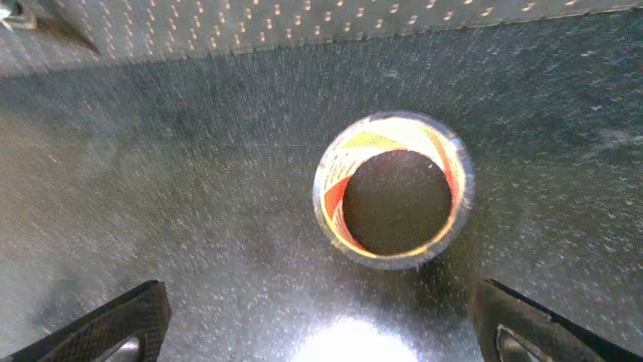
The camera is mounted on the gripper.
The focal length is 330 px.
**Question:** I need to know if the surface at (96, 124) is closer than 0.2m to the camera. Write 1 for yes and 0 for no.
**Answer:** 0

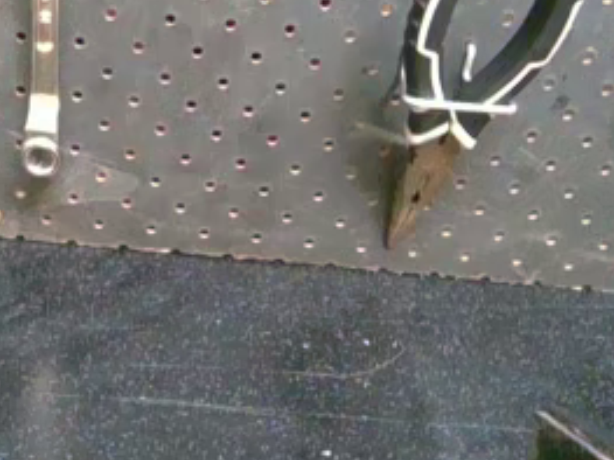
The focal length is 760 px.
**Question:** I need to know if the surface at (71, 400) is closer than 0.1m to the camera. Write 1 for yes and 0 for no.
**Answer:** 0

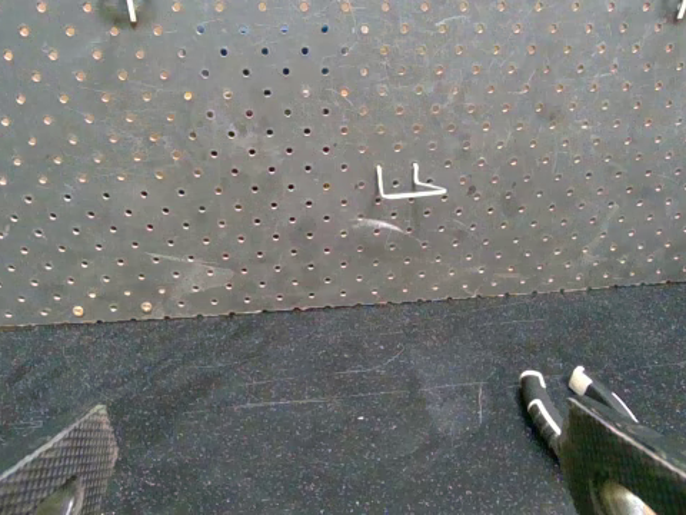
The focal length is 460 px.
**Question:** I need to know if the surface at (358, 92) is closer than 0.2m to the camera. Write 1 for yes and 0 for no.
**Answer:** 0

